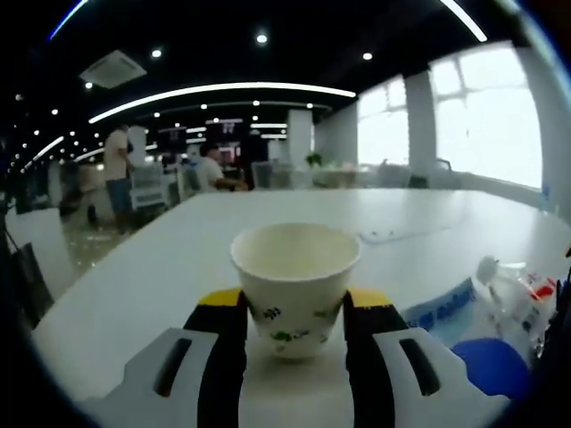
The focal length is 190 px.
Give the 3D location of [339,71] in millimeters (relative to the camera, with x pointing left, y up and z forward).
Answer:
(-959, 2822, 3055)

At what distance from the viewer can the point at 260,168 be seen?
1.834m

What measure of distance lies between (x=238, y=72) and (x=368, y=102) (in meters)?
2.891

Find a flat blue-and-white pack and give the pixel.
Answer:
(442, 308)

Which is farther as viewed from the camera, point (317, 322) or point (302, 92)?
point (302, 92)

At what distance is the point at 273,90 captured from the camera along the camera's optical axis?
4.169m

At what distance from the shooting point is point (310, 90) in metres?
4.318

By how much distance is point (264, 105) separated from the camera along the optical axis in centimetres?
501.7

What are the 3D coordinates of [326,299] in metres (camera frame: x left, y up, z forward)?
(-0.016, -0.041, 0.079)

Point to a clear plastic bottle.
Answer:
[517,290]

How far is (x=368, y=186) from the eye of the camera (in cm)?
258.1

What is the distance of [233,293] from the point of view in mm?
97

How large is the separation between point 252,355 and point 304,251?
8.3 centimetres

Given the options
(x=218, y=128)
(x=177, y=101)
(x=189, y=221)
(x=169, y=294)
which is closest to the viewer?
(x=169, y=294)

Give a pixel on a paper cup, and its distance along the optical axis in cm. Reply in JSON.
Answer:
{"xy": [295, 283], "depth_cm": 7.3}

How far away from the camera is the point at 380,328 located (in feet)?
0.200

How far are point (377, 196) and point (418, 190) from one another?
0.465m

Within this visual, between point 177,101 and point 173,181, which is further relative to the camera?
point 177,101

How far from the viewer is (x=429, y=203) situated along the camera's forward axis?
58.0cm

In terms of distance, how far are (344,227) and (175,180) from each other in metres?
3.112
